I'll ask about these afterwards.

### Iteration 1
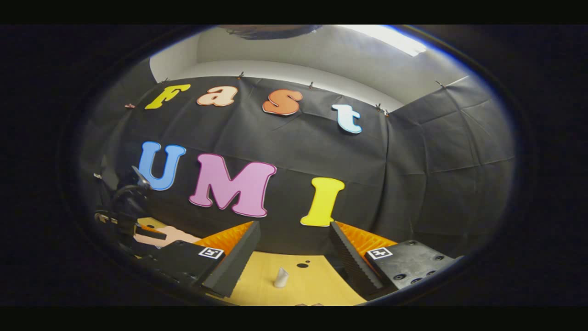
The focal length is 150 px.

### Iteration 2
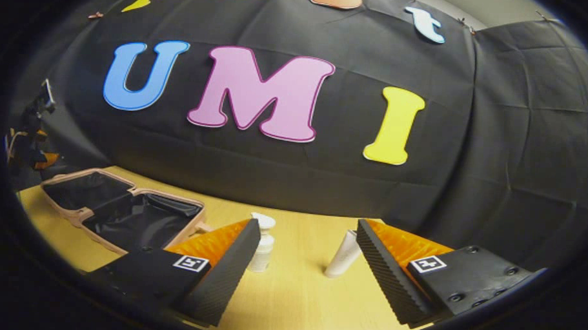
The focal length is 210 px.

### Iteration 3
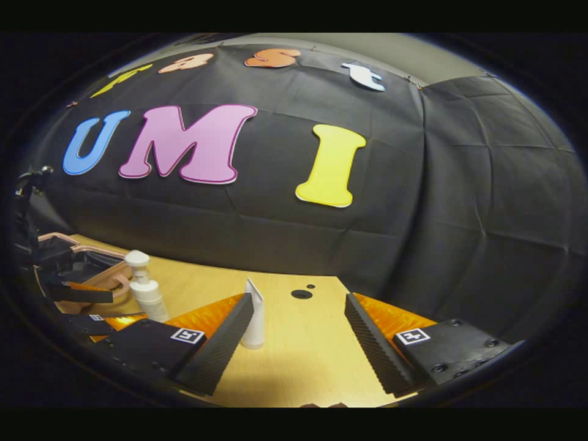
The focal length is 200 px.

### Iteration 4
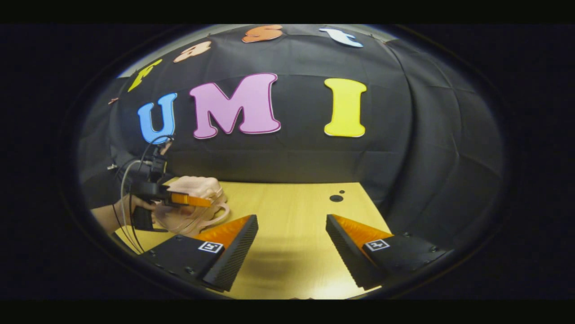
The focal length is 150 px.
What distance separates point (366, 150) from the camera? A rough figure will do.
53 centimetres.
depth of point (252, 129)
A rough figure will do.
51 centimetres.
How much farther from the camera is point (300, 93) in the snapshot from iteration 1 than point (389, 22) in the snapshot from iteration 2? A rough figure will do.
36 centimetres.
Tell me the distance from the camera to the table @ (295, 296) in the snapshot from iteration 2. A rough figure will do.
32 centimetres.
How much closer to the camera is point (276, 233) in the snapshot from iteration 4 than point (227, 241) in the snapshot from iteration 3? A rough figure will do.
13 centimetres.
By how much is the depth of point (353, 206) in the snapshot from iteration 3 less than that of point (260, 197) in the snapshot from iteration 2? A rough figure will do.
10 centimetres.
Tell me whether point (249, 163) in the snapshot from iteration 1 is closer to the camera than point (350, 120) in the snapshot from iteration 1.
Yes.
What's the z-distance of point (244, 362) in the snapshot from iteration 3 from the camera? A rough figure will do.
21 centimetres.
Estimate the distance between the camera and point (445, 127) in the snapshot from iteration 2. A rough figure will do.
59 centimetres.
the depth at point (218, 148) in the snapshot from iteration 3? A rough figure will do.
45 centimetres.
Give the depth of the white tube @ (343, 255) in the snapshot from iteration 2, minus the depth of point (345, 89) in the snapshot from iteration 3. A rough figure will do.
-18 centimetres.
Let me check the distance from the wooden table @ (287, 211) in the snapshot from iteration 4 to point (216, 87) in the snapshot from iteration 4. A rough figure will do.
61 centimetres.
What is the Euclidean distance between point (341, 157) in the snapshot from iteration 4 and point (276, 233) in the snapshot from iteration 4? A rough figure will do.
41 centimetres.
